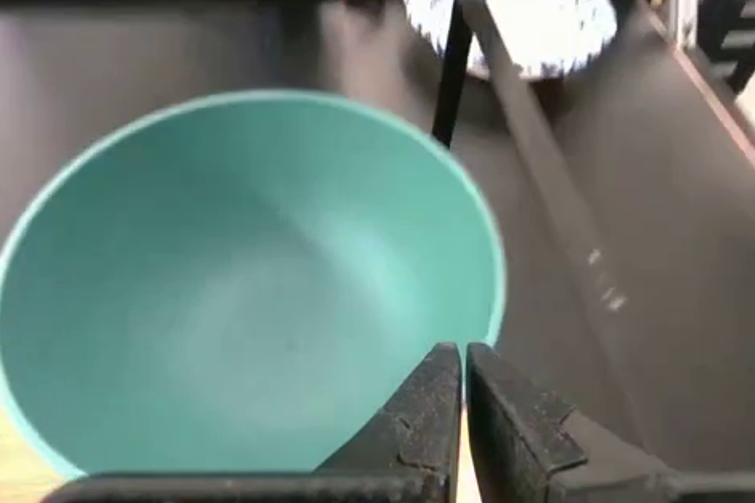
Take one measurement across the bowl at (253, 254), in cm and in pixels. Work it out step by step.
Real size ≈ 14.5 cm
Opposite edges: (0, 288), (504, 274)
Size in pixels = √((504 − 0)² + (288 − 274)²) = 504 px
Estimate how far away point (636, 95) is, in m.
0.456
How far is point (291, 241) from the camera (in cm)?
21.4
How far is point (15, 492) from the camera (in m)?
0.213
